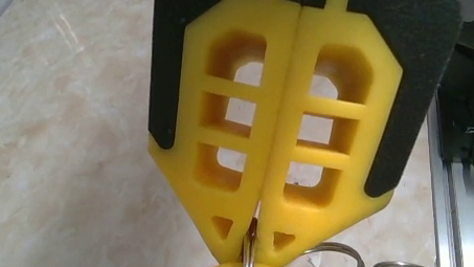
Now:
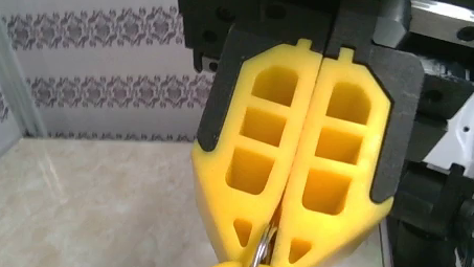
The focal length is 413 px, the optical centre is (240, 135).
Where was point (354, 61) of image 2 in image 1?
moved
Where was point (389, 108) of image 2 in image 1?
moved
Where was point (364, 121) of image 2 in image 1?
moved
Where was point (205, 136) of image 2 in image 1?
moved
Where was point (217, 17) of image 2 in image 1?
moved
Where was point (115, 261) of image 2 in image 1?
[142, 104]
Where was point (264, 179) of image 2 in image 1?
moved
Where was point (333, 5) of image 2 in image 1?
moved
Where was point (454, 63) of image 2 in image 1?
moved
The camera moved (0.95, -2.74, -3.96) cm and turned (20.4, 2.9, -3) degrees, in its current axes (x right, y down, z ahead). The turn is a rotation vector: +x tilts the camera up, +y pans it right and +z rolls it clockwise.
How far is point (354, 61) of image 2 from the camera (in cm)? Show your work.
Match in image 1: it moved, so can't triangulate
Estimated depth ≈ 10.9 cm
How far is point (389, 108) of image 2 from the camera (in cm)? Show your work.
Match in image 1: it moved, so can't triangulate
Estimated depth ≈ 10.6 cm
